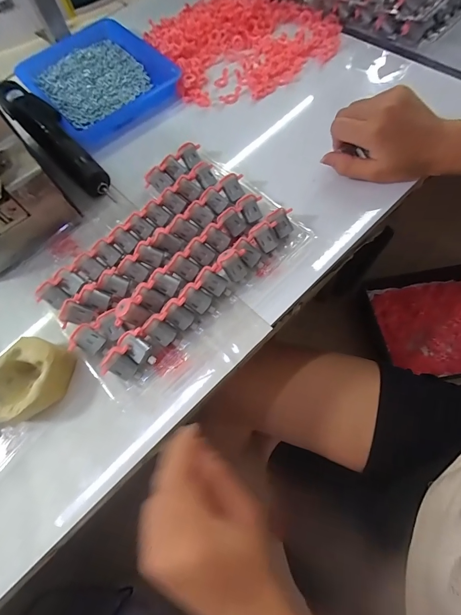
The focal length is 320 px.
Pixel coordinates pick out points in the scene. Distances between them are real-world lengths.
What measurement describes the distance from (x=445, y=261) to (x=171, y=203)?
106.8cm

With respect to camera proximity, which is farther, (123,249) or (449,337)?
(449,337)

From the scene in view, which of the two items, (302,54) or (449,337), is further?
(449,337)

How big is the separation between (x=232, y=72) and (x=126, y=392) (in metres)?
0.443

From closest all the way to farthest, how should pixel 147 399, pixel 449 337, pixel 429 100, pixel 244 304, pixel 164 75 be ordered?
pixel 147 399 → pixel 244 304 → pixel 164 75 → pixel 429 100 → pixel 449 337

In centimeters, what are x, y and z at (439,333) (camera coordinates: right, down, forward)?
(68.5, 8.5, 105.2)

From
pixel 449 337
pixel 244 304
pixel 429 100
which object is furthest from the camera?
pixel 449 337

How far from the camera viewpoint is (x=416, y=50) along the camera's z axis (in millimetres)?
446

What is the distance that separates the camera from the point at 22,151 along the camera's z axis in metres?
0.315

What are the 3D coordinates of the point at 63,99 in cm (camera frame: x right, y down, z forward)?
(-23.9, -29.8, 46.1)

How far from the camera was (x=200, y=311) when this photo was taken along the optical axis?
0.301m

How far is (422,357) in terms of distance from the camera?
3.409 feet

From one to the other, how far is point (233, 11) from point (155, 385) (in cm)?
53.0

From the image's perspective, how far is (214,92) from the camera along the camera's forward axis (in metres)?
0.435

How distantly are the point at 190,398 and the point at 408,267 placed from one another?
3.371 feet

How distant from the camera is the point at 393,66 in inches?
18.18

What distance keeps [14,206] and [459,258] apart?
1232 mm

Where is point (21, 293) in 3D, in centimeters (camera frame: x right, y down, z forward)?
(-22.5, -1.5, 34.5)

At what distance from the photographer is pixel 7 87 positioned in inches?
16.00

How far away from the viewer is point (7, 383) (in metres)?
0.284

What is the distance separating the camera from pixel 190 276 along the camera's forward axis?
0.315 m

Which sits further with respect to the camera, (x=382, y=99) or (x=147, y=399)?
(x=382, y=99)

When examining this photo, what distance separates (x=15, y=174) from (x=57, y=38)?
405 millimetres
